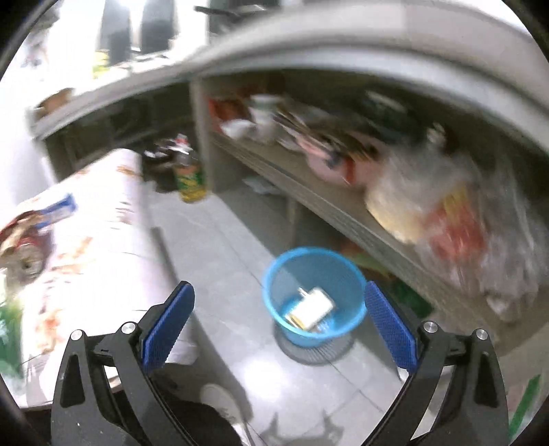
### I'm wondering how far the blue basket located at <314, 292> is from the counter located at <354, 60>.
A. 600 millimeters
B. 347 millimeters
A. 600 millimeters

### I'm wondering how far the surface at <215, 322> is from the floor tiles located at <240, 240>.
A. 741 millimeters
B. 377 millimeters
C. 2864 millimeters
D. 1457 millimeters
B. 377 millimeters

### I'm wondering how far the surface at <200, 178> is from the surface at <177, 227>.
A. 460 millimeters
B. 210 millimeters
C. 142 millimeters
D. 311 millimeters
D. 311 millimeters

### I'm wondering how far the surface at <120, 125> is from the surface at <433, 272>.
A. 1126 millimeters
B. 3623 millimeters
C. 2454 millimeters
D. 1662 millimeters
D. 1662 millimeters

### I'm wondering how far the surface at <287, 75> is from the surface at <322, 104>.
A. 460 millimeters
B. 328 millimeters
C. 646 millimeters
B. 328 millimeters

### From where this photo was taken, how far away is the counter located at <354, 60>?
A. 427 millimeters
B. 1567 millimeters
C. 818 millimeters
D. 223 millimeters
D. 223 millimeters

